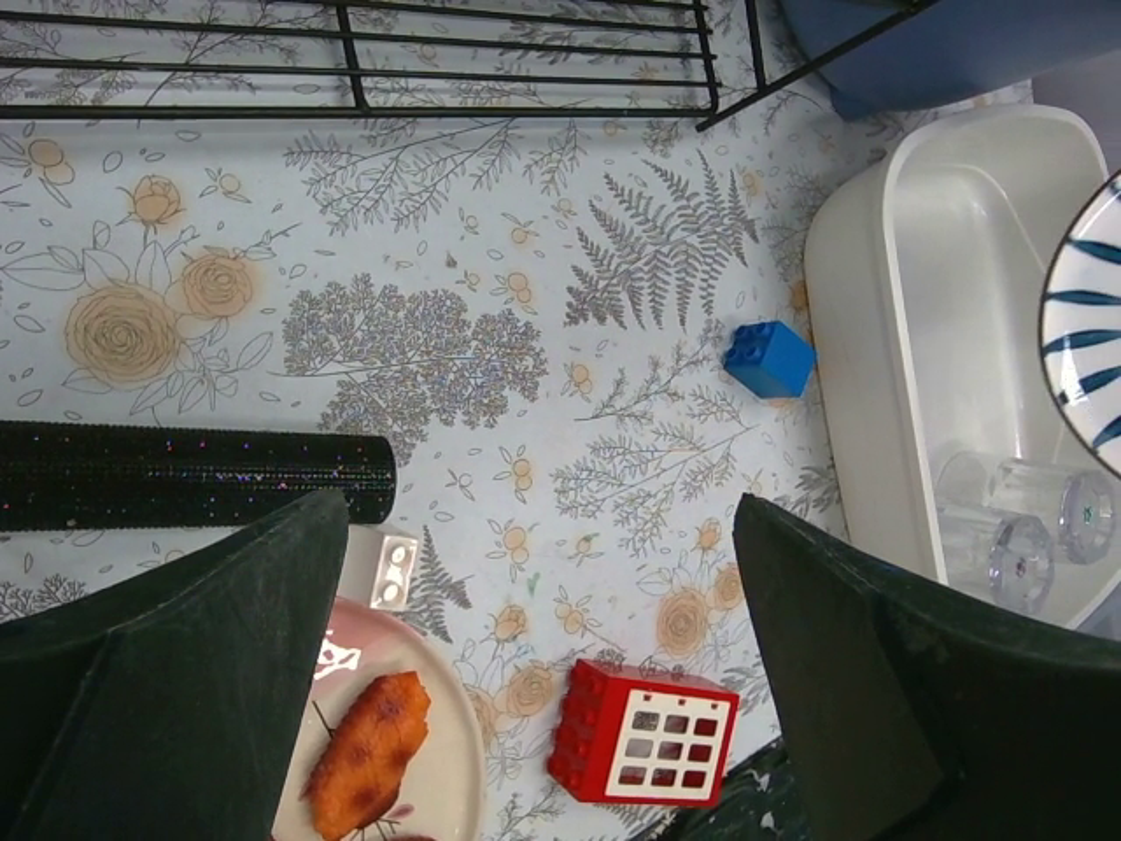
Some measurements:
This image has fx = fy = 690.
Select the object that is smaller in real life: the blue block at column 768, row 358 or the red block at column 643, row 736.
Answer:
The blue block.
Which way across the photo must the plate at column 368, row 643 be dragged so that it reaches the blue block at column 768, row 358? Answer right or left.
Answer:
Right.
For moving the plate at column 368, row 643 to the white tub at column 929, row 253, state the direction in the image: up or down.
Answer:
Up.
